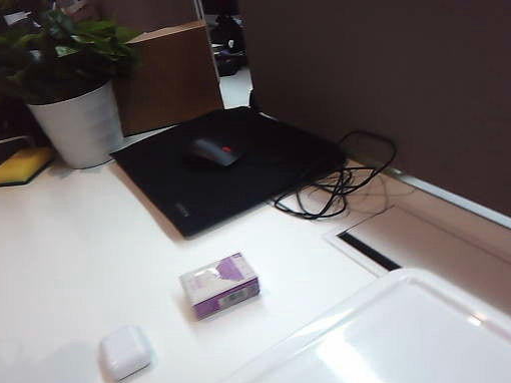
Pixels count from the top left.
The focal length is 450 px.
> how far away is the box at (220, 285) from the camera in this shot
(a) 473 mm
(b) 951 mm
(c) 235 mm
a
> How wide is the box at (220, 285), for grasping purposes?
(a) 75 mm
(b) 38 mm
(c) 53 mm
a
